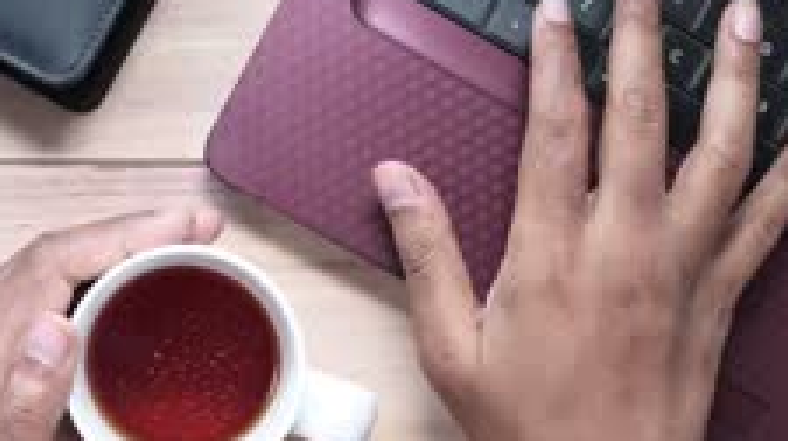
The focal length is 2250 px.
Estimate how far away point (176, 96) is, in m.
0.798
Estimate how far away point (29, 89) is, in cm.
78.9
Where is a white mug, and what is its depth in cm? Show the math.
Location: (278, 418)
Endpoints: (82, 351), (372, 425)
Apparent span = √((372 - 82)² + (425 - 351)²) = 299 px
Physical span ≈ 9.9 cm
Distance from the camera = focal length × physical span / apparent span = 2250 × 9.9 / 299 = 74.5 cm
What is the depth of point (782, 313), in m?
0.784
